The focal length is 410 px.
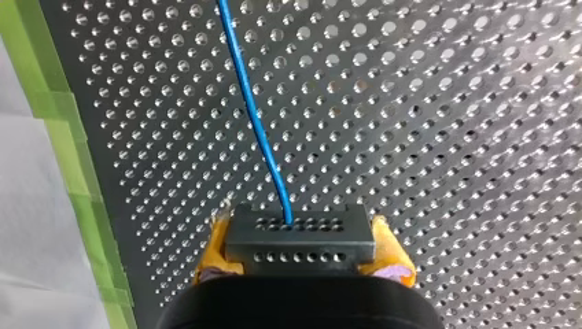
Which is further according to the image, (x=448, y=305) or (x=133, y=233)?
(x=133, y=233)

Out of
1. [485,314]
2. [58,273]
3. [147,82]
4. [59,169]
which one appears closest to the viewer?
[147,82]

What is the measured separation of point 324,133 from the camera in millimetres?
334

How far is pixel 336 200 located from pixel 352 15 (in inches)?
6.01

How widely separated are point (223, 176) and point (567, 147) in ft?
0.896

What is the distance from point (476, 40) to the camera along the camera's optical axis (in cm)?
27.8

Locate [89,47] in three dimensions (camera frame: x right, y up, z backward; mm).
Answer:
(-168, 107, -344)

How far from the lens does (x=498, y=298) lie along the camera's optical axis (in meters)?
0.377

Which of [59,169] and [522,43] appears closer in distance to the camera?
[522,43]

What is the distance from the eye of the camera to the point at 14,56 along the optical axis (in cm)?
36.3

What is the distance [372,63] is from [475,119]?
0.282 feet

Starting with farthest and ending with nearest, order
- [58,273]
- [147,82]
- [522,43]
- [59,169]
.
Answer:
[58,273] > [59,169] > [147,82] > [522,43]

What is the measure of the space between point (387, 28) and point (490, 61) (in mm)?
73

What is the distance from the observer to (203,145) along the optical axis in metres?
0.364

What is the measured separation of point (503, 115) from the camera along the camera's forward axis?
0.978 ft

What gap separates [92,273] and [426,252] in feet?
1.220

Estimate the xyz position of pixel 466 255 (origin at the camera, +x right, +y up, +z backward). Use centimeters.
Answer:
(15.1, -6.9, -36.1)

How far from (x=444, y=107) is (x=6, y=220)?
48.7 centimetres

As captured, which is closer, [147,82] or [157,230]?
[147,82]

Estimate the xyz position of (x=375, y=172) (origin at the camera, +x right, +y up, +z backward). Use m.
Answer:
(0.068, 0.003, -0.341)

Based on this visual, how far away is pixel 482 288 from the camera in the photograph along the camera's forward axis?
0.373 metres

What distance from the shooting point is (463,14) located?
0.273 meters

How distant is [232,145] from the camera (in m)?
0.361
